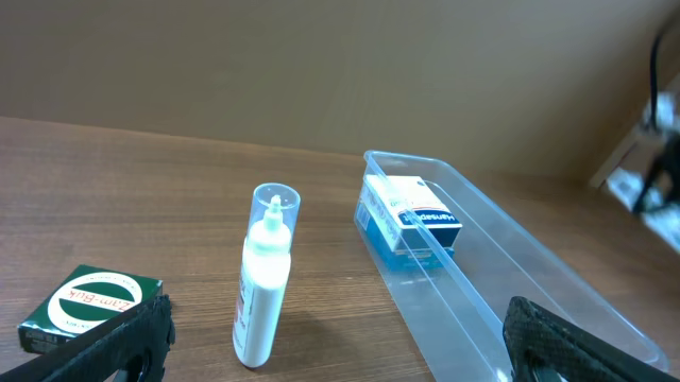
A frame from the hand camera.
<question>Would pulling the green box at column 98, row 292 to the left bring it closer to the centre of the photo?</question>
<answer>no</answer>
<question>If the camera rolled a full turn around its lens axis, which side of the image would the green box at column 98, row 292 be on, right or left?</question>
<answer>left</answer>
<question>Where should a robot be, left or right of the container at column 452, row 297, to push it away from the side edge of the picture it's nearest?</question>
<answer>right</answer>
